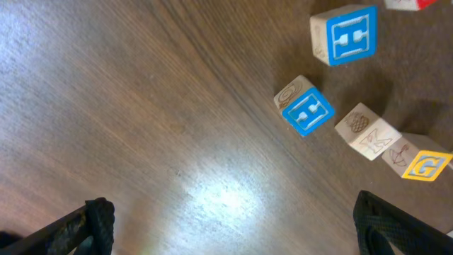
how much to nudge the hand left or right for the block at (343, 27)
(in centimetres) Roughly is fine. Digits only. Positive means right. 7
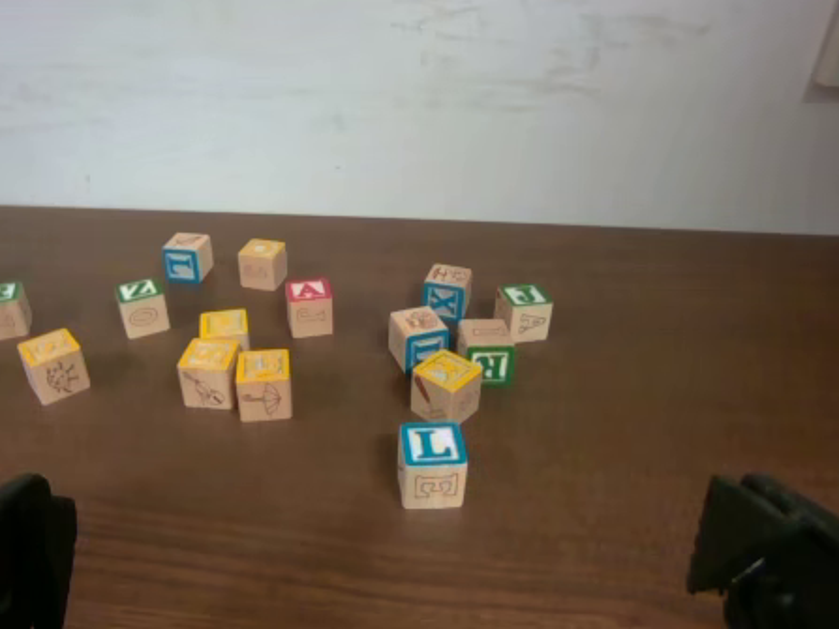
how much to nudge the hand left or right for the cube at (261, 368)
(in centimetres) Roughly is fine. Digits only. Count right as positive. -6
